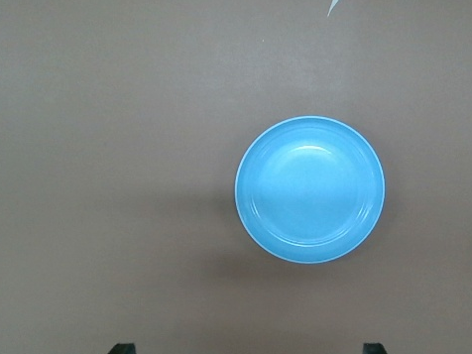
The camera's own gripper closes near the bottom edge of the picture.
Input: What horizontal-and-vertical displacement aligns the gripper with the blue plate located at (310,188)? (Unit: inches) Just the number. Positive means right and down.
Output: (2.3, -2.1)
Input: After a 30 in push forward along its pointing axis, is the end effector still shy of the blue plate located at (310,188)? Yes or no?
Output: No
